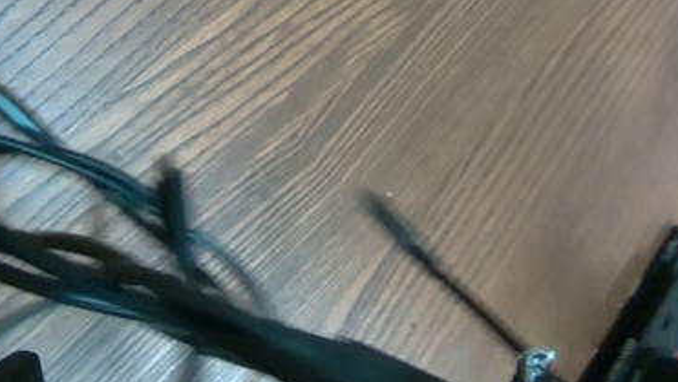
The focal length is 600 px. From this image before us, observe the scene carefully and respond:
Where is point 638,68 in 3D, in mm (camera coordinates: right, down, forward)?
(245, -101, 509)

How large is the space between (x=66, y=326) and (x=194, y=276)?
0.063 meters

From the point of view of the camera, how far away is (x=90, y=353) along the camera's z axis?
0.862 ft

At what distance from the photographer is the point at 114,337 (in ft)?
0.881

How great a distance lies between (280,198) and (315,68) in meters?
0.075

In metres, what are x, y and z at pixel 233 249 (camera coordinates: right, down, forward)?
(-0.055, 0.030, 0.303)

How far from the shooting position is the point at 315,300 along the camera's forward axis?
1.088ft

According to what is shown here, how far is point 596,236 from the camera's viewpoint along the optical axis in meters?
0.478

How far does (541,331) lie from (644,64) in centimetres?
24.3

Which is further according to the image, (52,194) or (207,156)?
(207,156)

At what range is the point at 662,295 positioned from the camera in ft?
1.590

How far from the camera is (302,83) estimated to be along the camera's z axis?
325 millimetres

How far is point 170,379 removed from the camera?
285mm

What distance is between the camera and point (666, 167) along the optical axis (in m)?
0.533

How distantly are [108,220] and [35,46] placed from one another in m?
0.084

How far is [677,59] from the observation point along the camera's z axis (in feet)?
1.781

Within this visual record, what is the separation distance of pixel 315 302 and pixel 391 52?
15.5 centimetres

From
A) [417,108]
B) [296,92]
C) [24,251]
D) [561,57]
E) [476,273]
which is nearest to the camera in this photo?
[24,251]

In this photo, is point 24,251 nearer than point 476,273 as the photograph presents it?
Yes

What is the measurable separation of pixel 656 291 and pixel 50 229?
0.451 metres

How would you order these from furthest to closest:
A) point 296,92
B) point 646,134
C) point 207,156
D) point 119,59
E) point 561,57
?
1. point 646,134
2. point 561,57
3. point 296,92
4. point 207,156
5. point 119,59

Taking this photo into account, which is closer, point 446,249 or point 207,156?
point 207,156

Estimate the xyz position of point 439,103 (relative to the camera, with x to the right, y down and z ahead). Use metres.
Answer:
(0.063, -0.056, 0.383)
